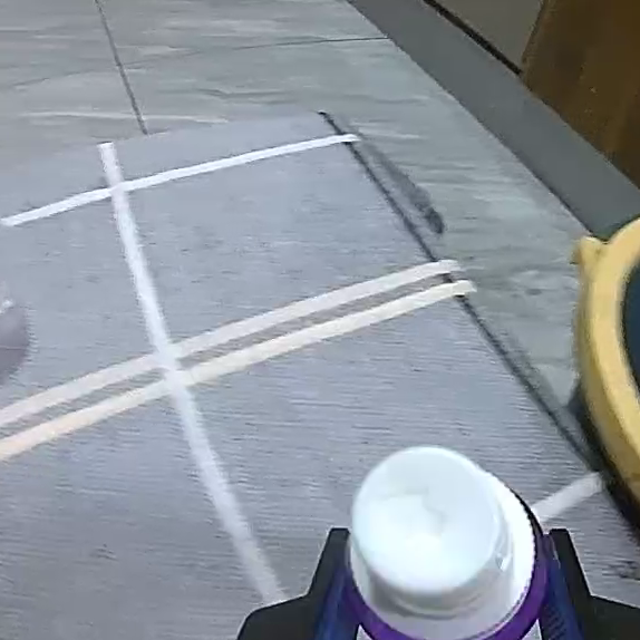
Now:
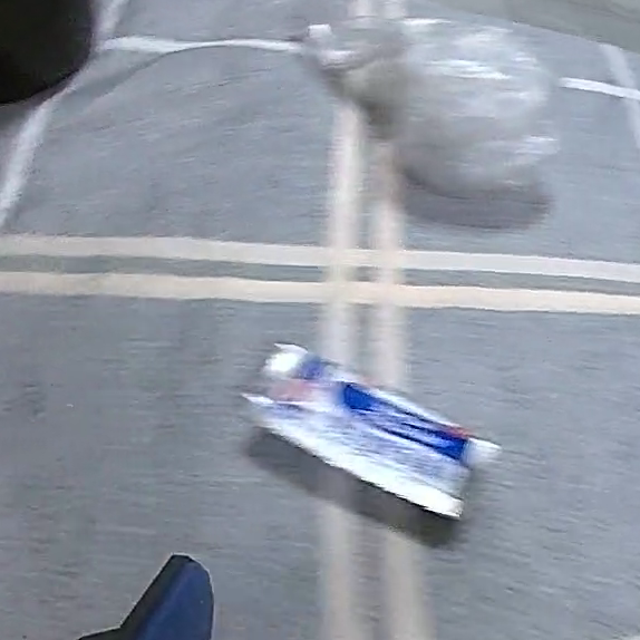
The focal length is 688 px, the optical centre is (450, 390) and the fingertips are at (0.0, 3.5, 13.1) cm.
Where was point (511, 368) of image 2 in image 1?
[4, 512]
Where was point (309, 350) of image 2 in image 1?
out of view
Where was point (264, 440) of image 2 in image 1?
out of view
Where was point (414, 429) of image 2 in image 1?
out of view
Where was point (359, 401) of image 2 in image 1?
out of view
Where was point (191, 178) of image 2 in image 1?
out of view
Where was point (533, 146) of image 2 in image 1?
out of view
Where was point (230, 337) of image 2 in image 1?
out of view
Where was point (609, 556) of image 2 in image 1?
out of view
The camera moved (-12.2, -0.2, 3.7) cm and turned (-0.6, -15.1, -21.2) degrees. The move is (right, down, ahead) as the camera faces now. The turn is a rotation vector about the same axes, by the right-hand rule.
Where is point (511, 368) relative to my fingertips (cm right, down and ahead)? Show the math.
Match in image 1: (4, 512)
Lens distortion: too large to triangulate
Depth ≈ 19.8 cm
Right of the camera = (x - centre x) × depth / focal length = (511 - 450) × 19.8 / 688 = 1.8 cm
Down from the camera = (y - centre y) × depth / focal length = (368 - 390) × 19.8 / 688 = -0.6 cm
From the fingertips = (right, down, depth) - fingertips = (1.8, -0.6, 19.8) - (0.0, 3.5, 13.1) = (1.8, -4.1, 6.7) cm
Would the fingertips close on that exact spot? no
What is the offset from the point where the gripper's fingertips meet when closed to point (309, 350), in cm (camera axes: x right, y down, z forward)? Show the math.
Match in image 1: out of view, so can't triangulate
Depth ≈ 18.4 cm
Right of the camera = (x - centre x) × depth / focal length = (309 - 450) × 18.4 / 688 = -3.8 cm
Down from the camera = (y - centre y) × depth / focal length = (350 - 390) × 18.4 / 688 = -1.1 cm
From the fingertips = (right, down, depth) - fingertips = (-3.8, -1.1, 18.4) - (0.0, 3.5, 13.1) = (-3.8, -4.6, 5.3) cm
Would the fingertips close on that exact spot? no
